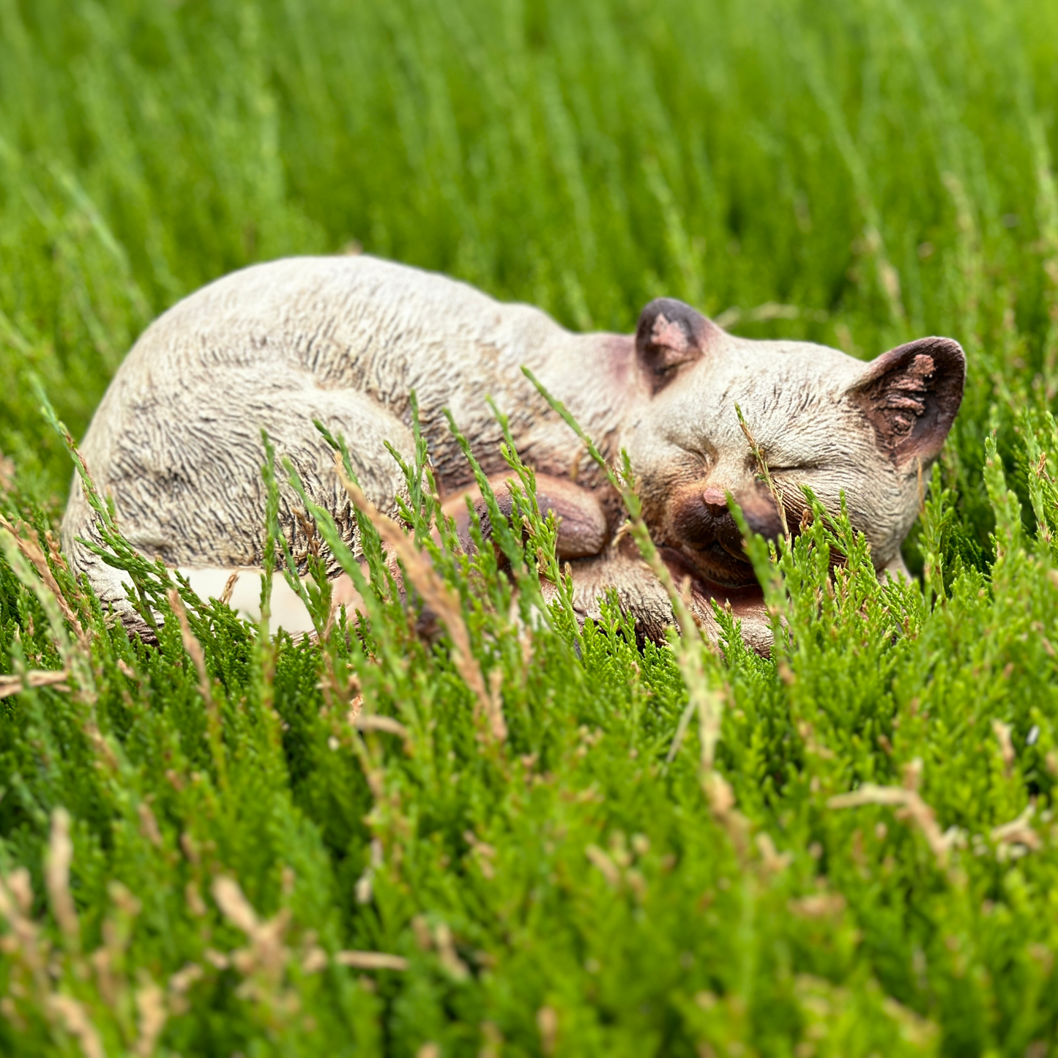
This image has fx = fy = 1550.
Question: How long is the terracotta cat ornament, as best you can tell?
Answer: ~0.25 m

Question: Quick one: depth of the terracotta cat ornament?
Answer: ~0.48 m

